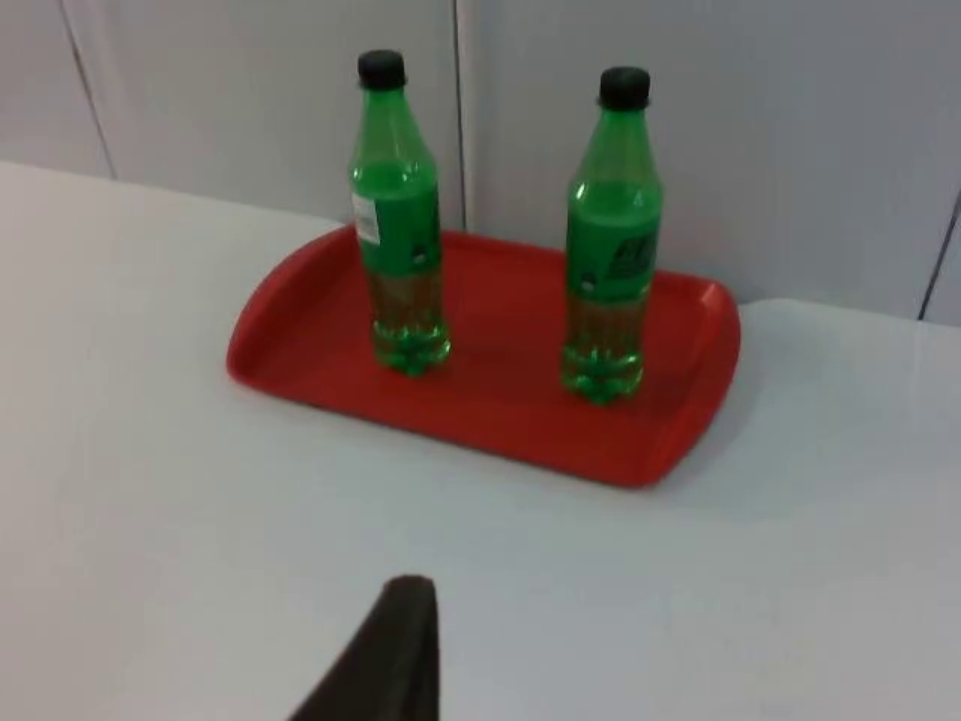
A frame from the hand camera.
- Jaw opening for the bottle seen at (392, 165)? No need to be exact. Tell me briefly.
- 6 cm, roughly.
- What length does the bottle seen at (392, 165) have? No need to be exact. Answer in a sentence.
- I'd guess 24 cm.
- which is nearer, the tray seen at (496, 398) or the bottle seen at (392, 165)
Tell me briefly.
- The bottle, I think.
